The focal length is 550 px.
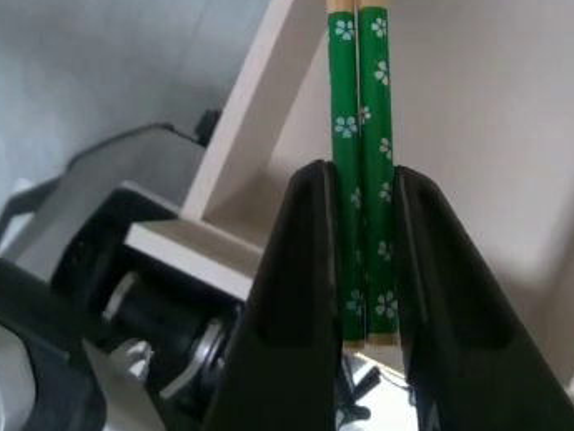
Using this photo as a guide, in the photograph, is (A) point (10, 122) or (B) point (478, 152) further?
(A) point (10, 122)

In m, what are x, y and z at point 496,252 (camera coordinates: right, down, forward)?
(0.211, 0.037, 0.535)

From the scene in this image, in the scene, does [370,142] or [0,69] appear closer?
[370,142]

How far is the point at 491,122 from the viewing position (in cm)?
52.9

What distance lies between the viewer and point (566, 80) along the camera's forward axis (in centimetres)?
51.0

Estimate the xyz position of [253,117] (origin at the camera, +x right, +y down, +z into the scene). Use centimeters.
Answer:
(-2.8, -8.4, 46.6)

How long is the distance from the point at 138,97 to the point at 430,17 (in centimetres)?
63.7

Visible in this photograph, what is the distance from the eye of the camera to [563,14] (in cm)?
50.7

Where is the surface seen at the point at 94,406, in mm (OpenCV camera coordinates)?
(-125, 125, 367)

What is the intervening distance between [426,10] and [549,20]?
0.394 ft

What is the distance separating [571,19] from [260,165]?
1.106ft

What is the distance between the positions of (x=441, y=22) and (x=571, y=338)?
0.32 meters

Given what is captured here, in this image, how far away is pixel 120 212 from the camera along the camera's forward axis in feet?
2.62

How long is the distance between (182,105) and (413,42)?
0.56 meters

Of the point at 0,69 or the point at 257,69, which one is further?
the point at 0,69

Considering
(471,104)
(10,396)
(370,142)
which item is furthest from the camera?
(471,104)

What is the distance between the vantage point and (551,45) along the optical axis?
0.51 metres

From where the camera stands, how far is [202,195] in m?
0.44

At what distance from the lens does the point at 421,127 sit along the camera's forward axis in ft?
1.79

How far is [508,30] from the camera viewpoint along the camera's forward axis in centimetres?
52.0

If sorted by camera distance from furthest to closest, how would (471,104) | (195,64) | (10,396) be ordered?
(195,64) > (471,104) > (10,396)

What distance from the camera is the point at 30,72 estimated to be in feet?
3.50

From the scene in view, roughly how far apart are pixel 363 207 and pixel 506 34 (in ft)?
1.56
